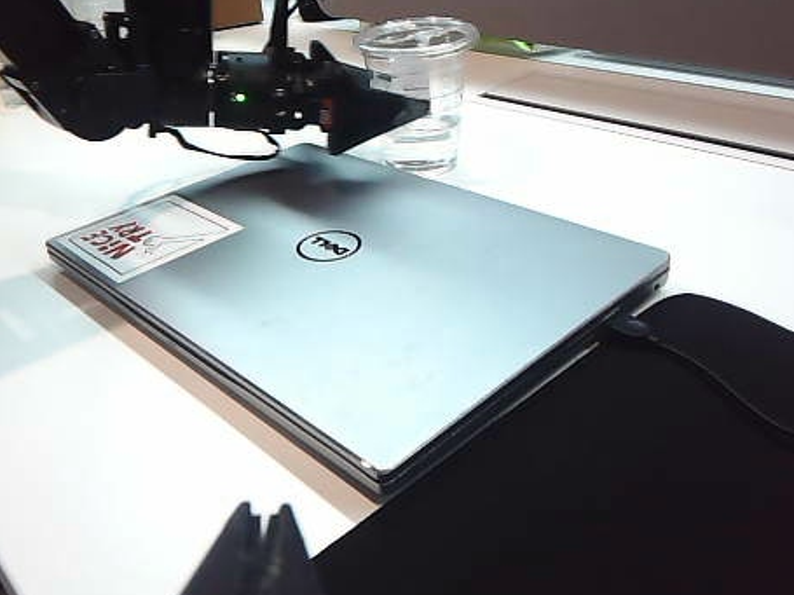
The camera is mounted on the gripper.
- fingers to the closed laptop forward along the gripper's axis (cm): 26
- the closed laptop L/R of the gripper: right
